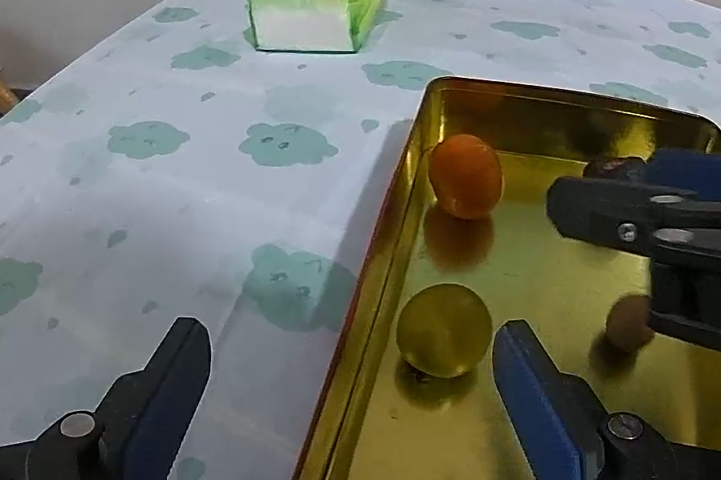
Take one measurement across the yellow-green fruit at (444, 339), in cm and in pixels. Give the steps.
Physical size ~ 3.6 cm
Opposite edges: (444, 283), (444, 380)
Size in pixels = 380 - 283 = 97 px
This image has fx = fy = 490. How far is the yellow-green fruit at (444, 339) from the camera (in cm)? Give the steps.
Distance = focal length * physical size / size in pixels = 490 * 3.6 / 97 = 18.2 cm
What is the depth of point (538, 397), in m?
0.087
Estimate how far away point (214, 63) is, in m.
0.416
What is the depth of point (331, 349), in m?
0.203
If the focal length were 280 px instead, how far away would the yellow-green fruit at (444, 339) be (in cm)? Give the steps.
Distance = focal length * physical size / size in pixels = 280 * 3.6 / 97 = 10.4 cm
